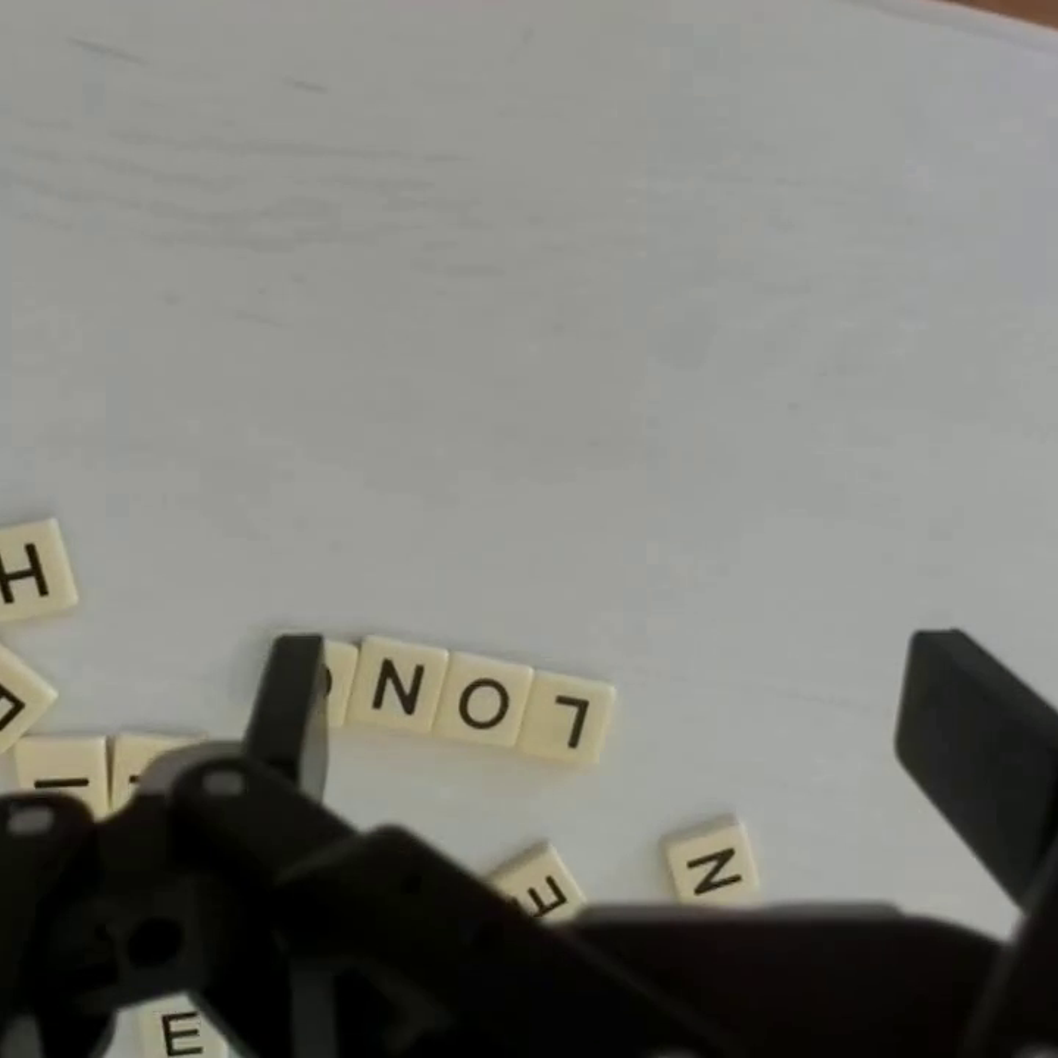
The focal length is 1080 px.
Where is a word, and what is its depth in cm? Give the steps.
Position in the image: (460, 695)
Edge pixels: (459, 739), (472, 655)
Size in pixels = sqrt((472 - 459)^2 + (739 - 655)^2) = 85 px
True size ≈ 1.9 cm
Depth = focal length * true size / size in pixels = 1080 * 1.9 / 85 = 24.1 cm
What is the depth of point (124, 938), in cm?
11.2
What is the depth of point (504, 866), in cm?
24.4
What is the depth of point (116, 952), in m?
0.112
